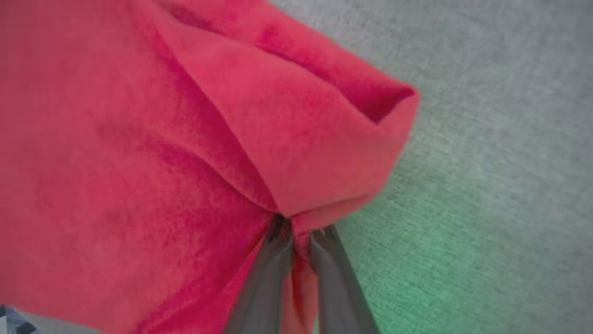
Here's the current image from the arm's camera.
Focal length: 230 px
### distance camera pixel (485, 208)
[cm] Return JSON.
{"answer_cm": 8.2}

### distance camera pixel (442, 21)
[cm] Return JSON.
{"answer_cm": 8.0}

### distance camera pixel (501, 224)
[cm] Return JSON.
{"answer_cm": 8.1}

### distance camera pixel (493, 178)
[cm] Return JSON.
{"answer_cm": 8.1}

